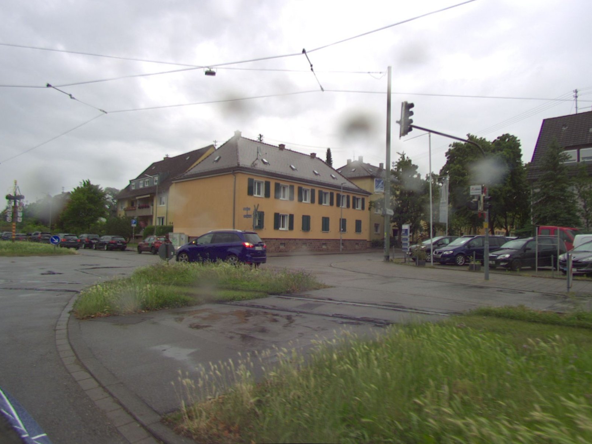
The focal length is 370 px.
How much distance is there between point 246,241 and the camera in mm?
15395

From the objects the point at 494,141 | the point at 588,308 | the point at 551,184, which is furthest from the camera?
the point at 494,141

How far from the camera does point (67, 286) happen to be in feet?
33.4

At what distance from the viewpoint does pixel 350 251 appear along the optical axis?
41.5 meters

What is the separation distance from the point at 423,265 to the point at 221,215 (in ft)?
59.3

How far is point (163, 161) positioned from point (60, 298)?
5745cm

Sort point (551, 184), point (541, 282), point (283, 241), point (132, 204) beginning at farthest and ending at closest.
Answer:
point (132, 204), point (283, 241), point (551, 184), point (541, 282)

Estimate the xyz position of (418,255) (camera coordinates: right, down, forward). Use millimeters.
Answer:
(6485, 1718, 19507)

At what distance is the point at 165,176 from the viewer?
50.0 m

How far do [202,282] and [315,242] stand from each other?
2742 cm

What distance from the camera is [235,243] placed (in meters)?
15.6

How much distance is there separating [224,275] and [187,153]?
4734 cm

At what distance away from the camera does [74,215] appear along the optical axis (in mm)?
55038

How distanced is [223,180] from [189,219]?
19.8 ft

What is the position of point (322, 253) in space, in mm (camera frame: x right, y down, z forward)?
(2543, 2953, 36064)

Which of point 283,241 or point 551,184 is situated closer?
point 551,184

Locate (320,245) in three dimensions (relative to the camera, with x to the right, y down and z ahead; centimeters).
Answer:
(251, 232, 3800)

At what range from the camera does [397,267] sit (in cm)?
1876

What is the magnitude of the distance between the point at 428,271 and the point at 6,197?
3437 centimetres

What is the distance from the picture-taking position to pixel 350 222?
41.9m

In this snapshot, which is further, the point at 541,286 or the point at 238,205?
the point at 238,205

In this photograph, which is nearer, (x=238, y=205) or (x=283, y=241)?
(x=238, y=205)

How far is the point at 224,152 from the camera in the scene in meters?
35.1
